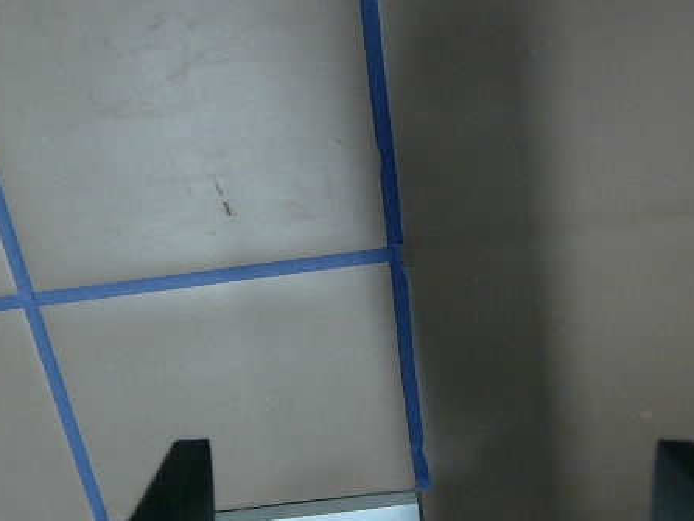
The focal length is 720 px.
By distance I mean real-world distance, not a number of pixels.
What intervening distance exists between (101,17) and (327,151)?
147 mm

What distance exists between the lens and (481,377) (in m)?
0.498

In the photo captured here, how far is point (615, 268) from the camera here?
46.7cm

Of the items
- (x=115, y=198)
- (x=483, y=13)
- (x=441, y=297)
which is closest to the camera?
(x=483, y=13)

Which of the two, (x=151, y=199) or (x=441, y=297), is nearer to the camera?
(x=151, y=199)

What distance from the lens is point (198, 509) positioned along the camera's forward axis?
13.9 cm

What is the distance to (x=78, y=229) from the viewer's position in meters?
0.451

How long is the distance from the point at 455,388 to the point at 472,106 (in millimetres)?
195

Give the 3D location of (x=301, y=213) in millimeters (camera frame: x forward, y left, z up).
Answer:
(449, 29, 29)

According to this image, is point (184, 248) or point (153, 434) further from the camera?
point (153, 434)

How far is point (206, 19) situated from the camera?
401mm

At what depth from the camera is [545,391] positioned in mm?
504

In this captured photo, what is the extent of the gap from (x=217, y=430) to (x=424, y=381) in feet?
0.487

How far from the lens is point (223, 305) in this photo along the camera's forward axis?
473 mm

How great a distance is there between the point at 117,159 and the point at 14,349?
15.4 centimetres

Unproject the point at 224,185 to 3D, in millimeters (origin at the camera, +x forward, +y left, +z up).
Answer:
(441, 75, 46)

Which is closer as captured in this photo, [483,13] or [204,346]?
[483,13]

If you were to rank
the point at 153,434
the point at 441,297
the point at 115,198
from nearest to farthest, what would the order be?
the point at 115,198, the point at 441,297, the point at 153,434

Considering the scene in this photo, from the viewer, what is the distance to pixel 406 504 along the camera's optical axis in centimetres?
53.2

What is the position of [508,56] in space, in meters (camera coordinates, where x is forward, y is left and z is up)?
(0.412, -0.093, 0.118)

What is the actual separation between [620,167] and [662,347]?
13.6cm

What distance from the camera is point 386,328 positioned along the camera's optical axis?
1.582 ft

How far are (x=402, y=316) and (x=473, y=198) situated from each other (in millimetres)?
93
